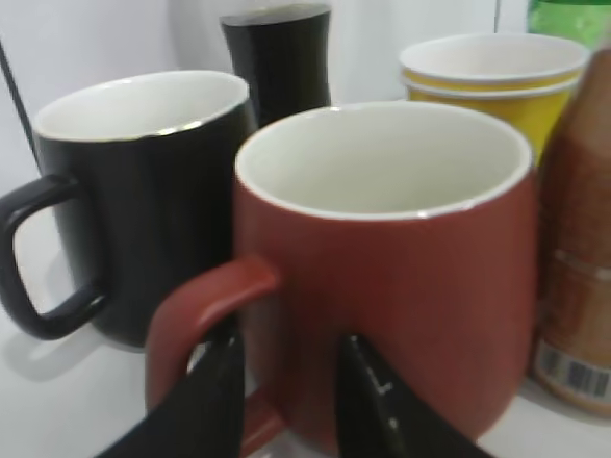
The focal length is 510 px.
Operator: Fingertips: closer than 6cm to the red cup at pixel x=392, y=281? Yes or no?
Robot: Yes
